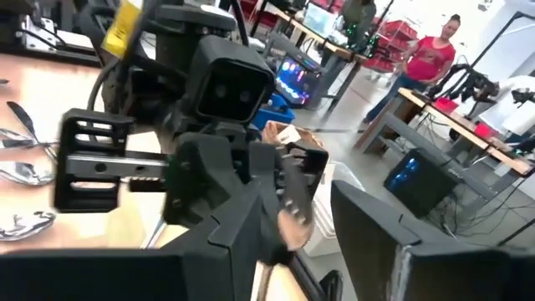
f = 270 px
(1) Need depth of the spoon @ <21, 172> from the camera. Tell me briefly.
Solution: Close to 365 mm.
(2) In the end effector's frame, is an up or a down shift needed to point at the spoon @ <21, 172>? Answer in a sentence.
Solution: Move down.
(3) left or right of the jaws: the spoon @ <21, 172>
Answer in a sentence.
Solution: That's left.
